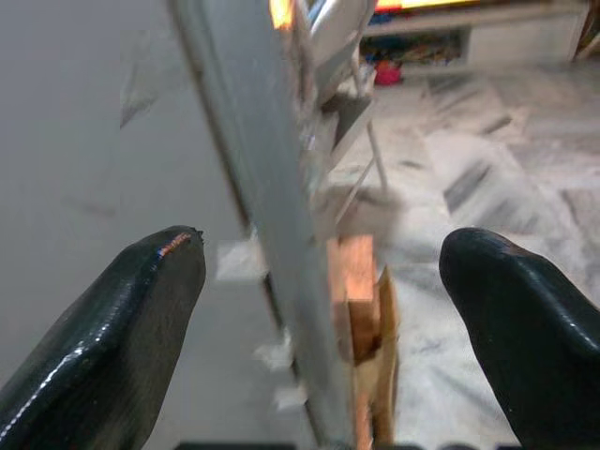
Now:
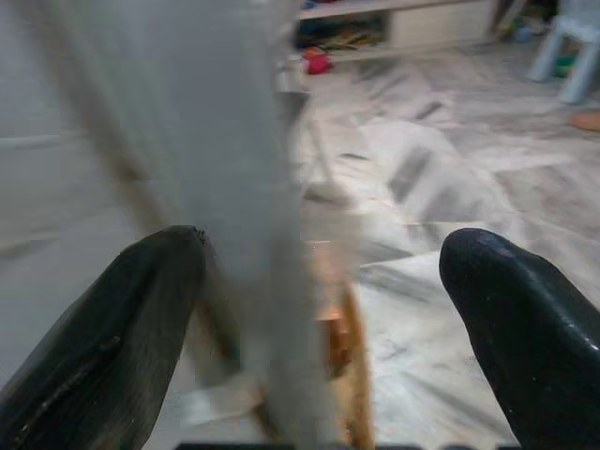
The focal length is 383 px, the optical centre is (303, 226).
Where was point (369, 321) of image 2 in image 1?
[405, 315]
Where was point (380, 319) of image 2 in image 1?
[416, 315]
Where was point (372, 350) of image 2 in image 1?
[404, 341]
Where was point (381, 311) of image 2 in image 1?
[418, 308]
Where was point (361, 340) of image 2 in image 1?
[394, 331]
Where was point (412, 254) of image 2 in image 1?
hidden
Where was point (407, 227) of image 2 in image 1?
hidden
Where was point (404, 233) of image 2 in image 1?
hidden
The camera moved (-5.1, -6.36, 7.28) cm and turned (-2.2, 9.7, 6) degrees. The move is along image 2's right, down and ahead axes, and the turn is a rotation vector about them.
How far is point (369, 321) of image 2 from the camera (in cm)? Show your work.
Match in image 1: (405, 315)
Lens distortion: small
With the camera's turn undone = (405, 315) rotated by (2.2, -9.7, -6) degrees = (345, 290)
Shift in y = 290 - 321 = -31 px
Pixels from centre = 290 - 226 = 64 px
Depth = (focal length * move down - pixels from centre * move ahead) / shift = (383 * (-6.36) - 64 * 7.28) / (-31) = (-2435.88 - 465.92) / (-31) = -2901.8 / (-31) = 93.6 cm
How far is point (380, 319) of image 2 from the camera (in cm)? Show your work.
Match in image 1: (416, 315)
Lens distortion: small
With the camera's turn undone = (416, 315) rotated by (2.2, -9.7, -6) degrees = (355, 288)
Shift in y = 288 - 319 = -31 px
Pixels from centre = 288 - 226 = 62 px
Depth = (focal length * move down - pixels from centre * move ahead) / shift = (383 * (-6.36) - 62 * 7.28) / (-31) = (-2435.88 - 451.36) / (-31) = -2887.24 / (-31) = 93.1 cm
